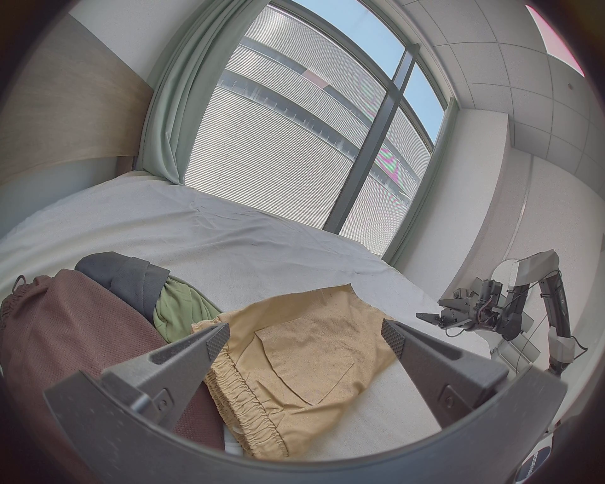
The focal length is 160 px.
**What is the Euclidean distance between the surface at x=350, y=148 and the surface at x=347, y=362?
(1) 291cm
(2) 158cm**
2

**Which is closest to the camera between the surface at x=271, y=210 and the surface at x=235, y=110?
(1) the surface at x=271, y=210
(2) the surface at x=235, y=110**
2

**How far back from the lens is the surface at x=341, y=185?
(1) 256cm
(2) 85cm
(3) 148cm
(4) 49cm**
3

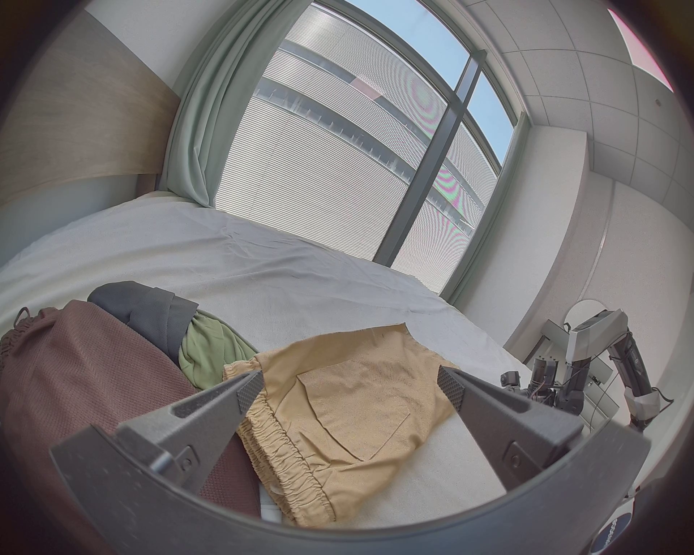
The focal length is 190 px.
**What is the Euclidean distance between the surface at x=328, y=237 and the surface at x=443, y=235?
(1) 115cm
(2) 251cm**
1

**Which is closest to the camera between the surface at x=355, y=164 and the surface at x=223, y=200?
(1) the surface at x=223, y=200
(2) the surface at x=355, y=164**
1

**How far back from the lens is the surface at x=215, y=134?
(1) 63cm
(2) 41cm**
1

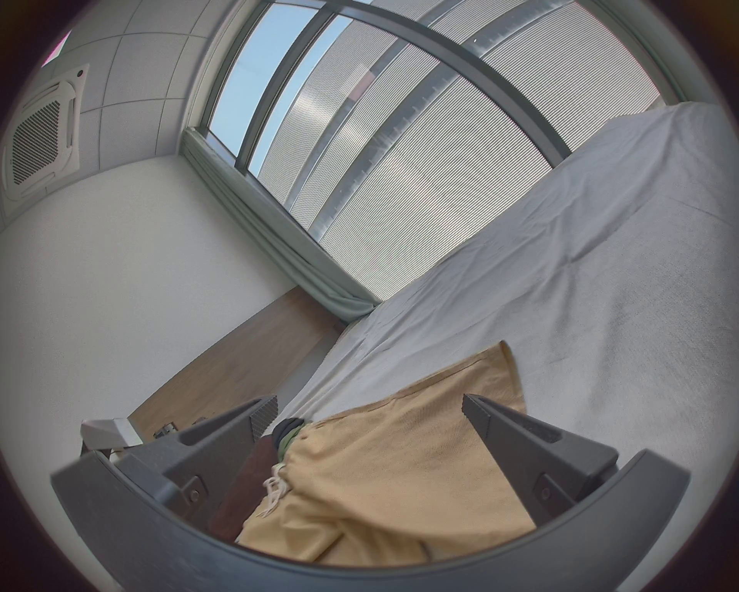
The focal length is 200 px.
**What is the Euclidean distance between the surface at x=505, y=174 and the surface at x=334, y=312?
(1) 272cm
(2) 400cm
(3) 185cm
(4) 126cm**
4

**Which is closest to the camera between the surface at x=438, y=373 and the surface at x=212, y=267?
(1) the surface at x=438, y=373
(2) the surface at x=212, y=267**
1

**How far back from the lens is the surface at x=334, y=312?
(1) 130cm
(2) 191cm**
1

